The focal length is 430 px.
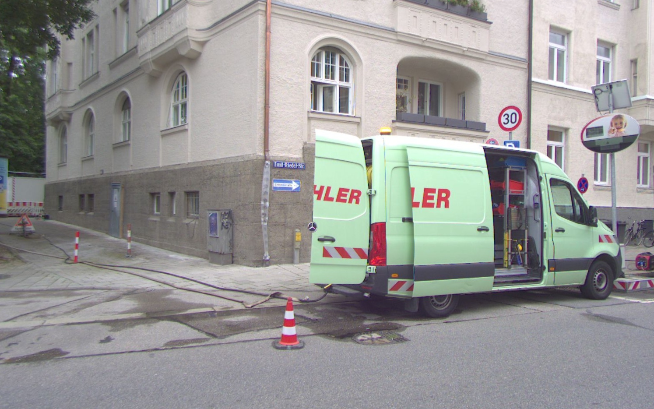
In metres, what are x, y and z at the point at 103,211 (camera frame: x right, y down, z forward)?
(-10.09, 0.31, 19.04)

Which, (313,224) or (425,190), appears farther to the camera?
(425,190)

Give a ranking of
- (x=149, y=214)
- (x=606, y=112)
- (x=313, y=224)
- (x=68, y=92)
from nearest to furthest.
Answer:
(x=313, y=224), (x=606, y=112), (x=149, y=214), (x=68, y=92)

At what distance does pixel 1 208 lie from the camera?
27848mm

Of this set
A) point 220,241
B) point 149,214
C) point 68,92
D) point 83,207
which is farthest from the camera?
point 68,92

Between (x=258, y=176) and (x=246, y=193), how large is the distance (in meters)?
0.57

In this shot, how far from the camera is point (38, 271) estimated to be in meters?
10.2

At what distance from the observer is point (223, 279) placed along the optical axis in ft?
29.8

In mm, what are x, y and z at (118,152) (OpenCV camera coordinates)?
(-8891, -2120, 18032)

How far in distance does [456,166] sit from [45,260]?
449 inches

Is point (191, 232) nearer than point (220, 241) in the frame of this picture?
No

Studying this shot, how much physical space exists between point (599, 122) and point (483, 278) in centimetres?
551

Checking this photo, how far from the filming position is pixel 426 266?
20.2 feet

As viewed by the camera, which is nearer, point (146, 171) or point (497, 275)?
point (497, 275)

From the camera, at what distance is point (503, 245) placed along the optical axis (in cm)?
743

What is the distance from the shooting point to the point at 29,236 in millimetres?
16757

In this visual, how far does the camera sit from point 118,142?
17857mm

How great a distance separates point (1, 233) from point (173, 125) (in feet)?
31.9

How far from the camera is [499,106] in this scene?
10.4 meters

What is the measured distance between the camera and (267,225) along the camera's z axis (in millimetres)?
11212

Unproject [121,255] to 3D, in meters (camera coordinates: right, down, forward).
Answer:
(-6.30, 1.51, 12.91)

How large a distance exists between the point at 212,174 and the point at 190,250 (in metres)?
2.55

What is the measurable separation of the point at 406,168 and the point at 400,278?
150 centimetres
